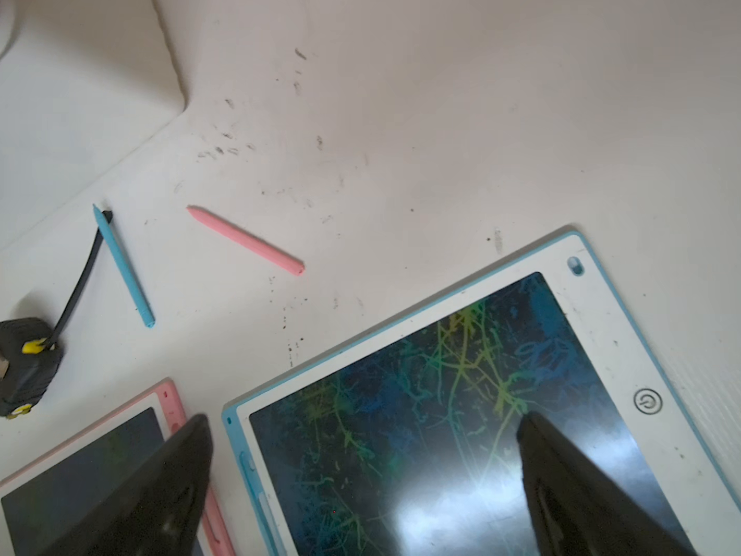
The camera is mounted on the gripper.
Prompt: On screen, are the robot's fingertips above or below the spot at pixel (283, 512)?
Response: above

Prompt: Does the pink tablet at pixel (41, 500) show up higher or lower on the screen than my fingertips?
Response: lower

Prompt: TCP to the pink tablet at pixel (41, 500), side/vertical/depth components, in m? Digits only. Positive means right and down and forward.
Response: -0.303, 0.269, 0.129

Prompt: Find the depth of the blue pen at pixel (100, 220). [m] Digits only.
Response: 0.315

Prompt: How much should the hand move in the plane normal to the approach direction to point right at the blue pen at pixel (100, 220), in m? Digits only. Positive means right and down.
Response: -0.234, 0.039

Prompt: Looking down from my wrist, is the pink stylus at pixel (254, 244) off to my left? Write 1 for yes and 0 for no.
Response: 1

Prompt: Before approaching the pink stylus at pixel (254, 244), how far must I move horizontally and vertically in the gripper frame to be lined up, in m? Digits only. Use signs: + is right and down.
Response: -0.082, 0.036

